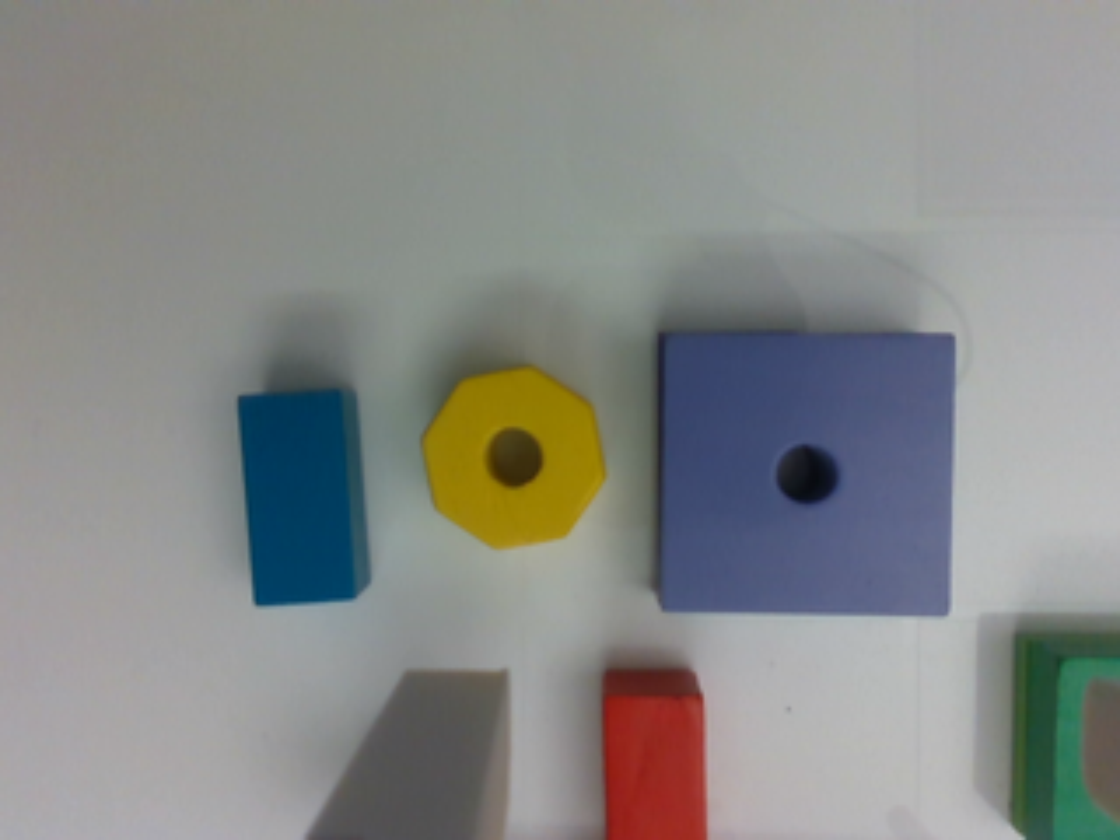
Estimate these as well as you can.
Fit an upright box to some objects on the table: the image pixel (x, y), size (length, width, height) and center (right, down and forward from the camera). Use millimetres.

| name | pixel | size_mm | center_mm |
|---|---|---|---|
| blue rectangular block | [803, 474] | [81, 78, 29] | [69, 15, 314] |
| yellow heptagonal block | [512, 456] | [49, 48, 29] | [-13, 10, 315] |

